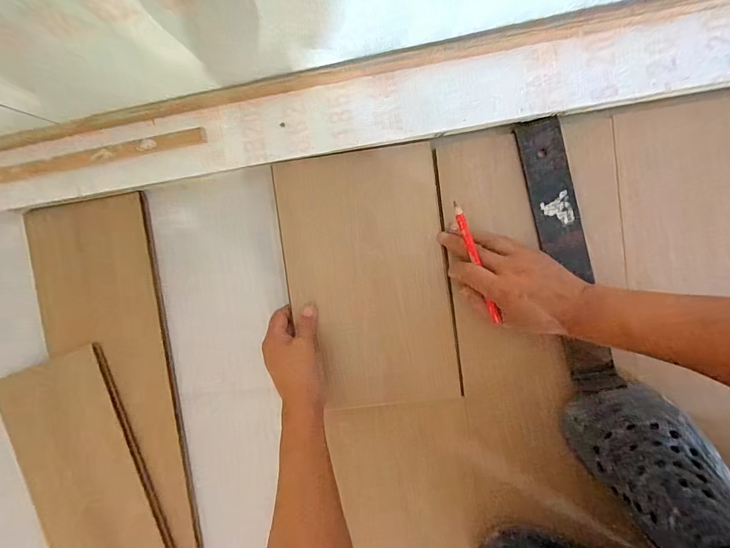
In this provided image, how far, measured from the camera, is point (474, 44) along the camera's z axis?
0.405 meters

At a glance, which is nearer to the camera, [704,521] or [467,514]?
[704,521]

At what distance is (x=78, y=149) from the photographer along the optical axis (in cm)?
48.7

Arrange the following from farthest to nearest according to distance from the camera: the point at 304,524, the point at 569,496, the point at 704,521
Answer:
the point at 569,496, the point at 704,521, the point at 304,524

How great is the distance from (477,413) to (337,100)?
1.429 feet

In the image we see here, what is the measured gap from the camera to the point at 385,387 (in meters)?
0.470

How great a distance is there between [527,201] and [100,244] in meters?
0.607

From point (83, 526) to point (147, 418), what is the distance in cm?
23.8

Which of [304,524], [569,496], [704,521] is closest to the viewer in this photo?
[304,524]

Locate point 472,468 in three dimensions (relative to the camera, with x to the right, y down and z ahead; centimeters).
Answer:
(14.1, 25.6, 47.2)

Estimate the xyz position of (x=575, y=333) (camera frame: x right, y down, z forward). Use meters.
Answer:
(0.224, 0.063, 0.381)

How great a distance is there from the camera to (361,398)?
0.469m

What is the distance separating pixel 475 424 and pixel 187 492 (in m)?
0.442

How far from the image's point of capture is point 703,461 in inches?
14.98

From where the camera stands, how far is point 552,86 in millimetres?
403

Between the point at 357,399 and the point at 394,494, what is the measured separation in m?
0.151

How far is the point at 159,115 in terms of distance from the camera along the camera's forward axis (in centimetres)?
45.3

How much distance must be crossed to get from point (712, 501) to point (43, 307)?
86.7 cm

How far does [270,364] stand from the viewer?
436mm

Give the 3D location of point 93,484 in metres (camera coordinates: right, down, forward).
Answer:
(-0.439, 0.341, 0.581)

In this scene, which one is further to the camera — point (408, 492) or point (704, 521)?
point (408, 492)

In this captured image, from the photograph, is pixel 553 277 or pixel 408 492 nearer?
pixel 553 277

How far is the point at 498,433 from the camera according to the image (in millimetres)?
467
